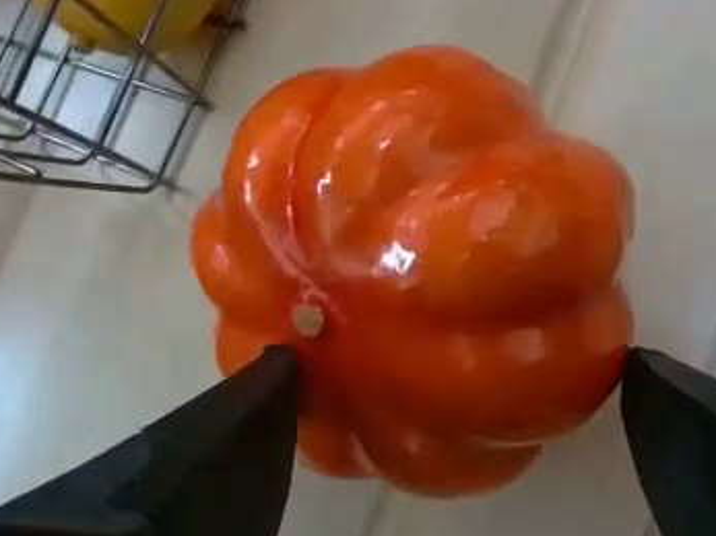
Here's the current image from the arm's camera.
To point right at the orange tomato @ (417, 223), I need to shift 1 centimeter to the left and 3 centimeters up.
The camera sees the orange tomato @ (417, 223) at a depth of 9 centimeters.
